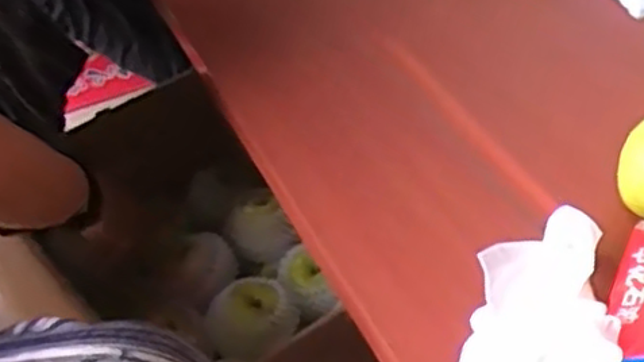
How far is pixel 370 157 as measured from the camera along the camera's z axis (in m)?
0.607

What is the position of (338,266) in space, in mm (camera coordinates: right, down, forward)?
(12, 56, 542)

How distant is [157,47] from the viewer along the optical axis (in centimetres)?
112.0

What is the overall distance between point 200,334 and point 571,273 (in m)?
0.463

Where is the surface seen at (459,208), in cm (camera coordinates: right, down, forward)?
(9.8, 2.0, 57.4)

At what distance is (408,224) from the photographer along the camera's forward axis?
0.566 metres

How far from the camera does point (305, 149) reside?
0.612m

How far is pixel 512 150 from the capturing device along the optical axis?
613 mm

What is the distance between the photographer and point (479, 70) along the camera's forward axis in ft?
2.247

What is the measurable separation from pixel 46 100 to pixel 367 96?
419mm

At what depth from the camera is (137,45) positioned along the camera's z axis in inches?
43.47

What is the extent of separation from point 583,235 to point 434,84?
244mm

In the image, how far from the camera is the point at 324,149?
2.004 ft

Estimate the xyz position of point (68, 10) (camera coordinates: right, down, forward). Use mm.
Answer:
(-311, -212, 1063)

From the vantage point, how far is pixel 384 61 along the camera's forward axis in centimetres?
70.3
